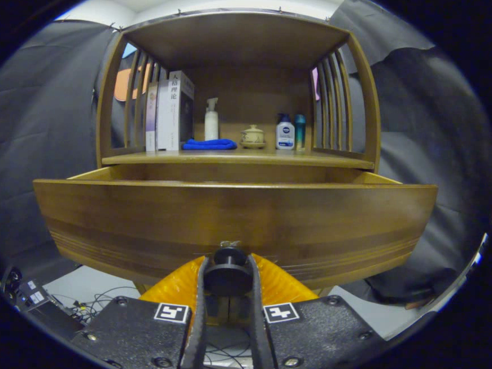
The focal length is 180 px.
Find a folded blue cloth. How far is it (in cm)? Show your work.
Pixel: (209, 144)
Opposite edges: (183, 144), (236, 144)
Size in the image = 236 - 183 = 53 px
Real size ≈ 14.4 cm
Distance from the camera = focal length · real size / size in the image = 180 · 14.4 / 53 = 48.9 cm
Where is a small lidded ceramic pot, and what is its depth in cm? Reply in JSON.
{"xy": [252, 137], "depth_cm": 52.7}
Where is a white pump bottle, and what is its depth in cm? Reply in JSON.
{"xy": [211, 121], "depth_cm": 54.9}
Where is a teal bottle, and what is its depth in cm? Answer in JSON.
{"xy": [299, 131], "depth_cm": 56.5}
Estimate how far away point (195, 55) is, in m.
0.429
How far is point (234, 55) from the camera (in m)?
0.444
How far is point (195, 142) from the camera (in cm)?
47.7
